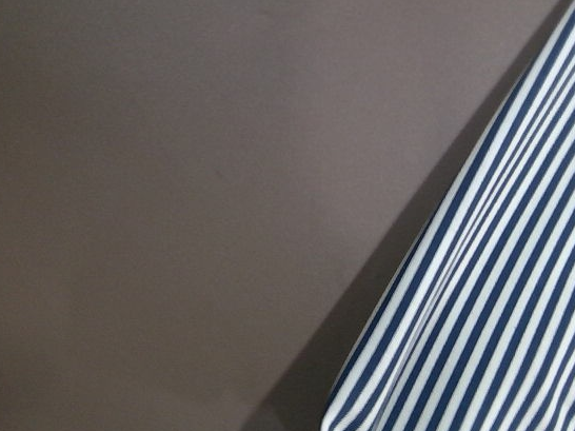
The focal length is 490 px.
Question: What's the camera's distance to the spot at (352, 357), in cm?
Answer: 17.4 centimeters

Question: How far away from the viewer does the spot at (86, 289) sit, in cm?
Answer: 18.2 centimeters

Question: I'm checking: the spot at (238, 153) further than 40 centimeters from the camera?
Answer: nope

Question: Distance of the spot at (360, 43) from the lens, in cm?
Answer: 19.1 centimeters

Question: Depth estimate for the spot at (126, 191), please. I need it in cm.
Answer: 18.6 centimeters

